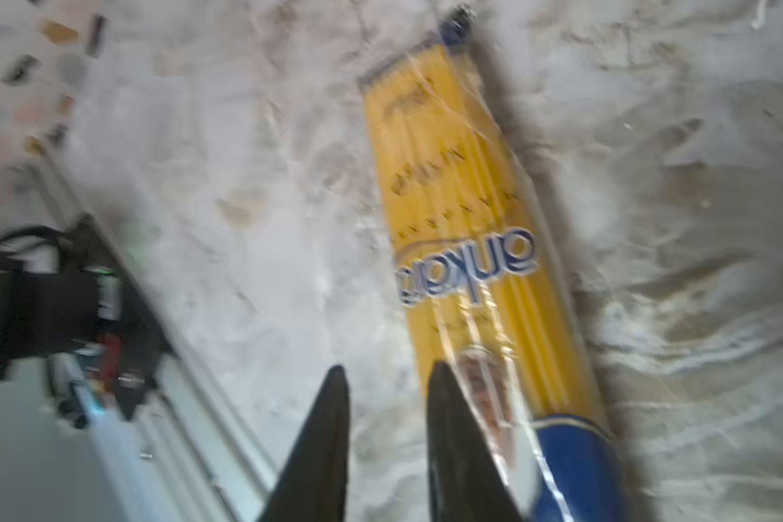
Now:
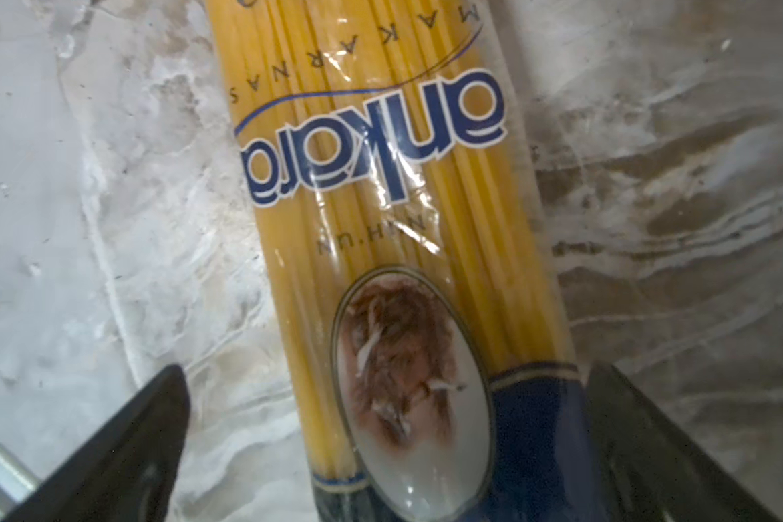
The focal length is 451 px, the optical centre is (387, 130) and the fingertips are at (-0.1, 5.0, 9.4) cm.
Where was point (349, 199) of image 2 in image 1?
[450, 303]
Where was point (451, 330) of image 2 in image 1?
[508, 387]
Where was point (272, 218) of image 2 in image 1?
[412, 314]
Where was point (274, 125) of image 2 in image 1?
[412, 258]
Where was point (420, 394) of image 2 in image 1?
[493, 428]
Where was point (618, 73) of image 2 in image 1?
[630, 224]
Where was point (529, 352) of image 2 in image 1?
[558, 406]
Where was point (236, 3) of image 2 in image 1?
[392, 192]
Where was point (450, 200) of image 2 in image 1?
[505, 306]
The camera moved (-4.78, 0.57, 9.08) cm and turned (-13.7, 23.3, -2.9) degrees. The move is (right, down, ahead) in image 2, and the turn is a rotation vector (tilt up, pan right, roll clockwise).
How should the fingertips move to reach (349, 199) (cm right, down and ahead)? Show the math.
In image 1: (450, 303)
Lens distortion: small
Without the rotation = (450, 303) rotated by (13.7, -23.3, 2.9) degrees = (258, 188)
Parallax in x = 258 - 349 = -91 px
Pixels from centre = 258 - 387 = -129 px
Depth = (focal length * move right - pixels from centre * move ahead) / parallax = (451 * (-4.78) - (-129) * 9.08) / (-91) = (-2155.78 - (-1171.32)) / (-91) = -984.46 / (-91) = 10.8 cm
Right of the camera = (x - centre x) * depth / focal length = (349 - 387) * 10.8 / 451 = -0.9 cm
Down from the camera = (y - centre y) * depth / focal length = (199 - 130) * 10.8 / 451 = 1.7 cm
From the fingertips = (right, down, depth) - fingertips = (-0.9, 1.7, 10.8) - (-0.1, 5.0, 9.4) = (-0.8, -3.3, 1.4) cm
Between the fingers? no
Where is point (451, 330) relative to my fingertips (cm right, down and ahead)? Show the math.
In image 1: (508, 387)
Lens distortion: small
Without the rotation = (508, 387) rotated by (13.7, -23.3, 2.9) degrees = (309, 256)
Parallax in x = 309 - 451 = -142 px
Pixels from centre = 309 - 387 = -78 px
Depth = (focal length * move right - pixels from centre * move ahead) / parallax = (451 * (-4.78) - (-78) * 9.08) / (-142) = (-2155.78 - (-708.24)) / (-142) = -1447.54 / (-142) = 10.2 cm
Right of the camera ≈ 1.5 cm
Down from the camera ≈ 4.2 cm
From the fingertips = (right, down, depth) - fingertips = (1.5, 4.2, 10.2) - (-0.1, 5.0, 9.4) = (1.6, -0.8, 0.8) cm
Between the fingers? maybe
